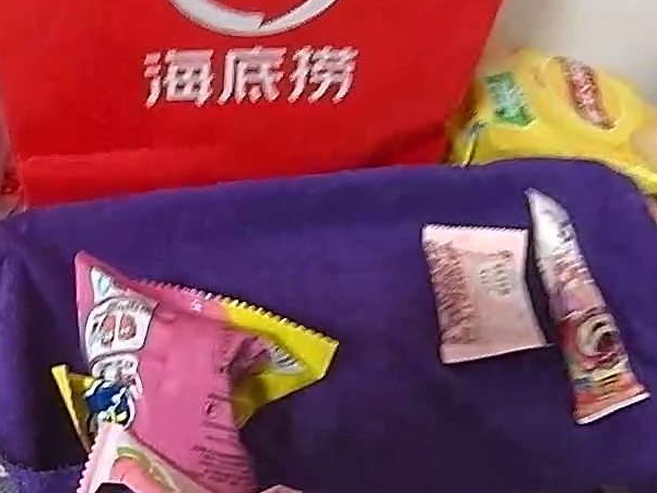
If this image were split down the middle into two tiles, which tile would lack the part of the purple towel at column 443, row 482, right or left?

left

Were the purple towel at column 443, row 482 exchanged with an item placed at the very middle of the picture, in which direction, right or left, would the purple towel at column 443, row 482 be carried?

left

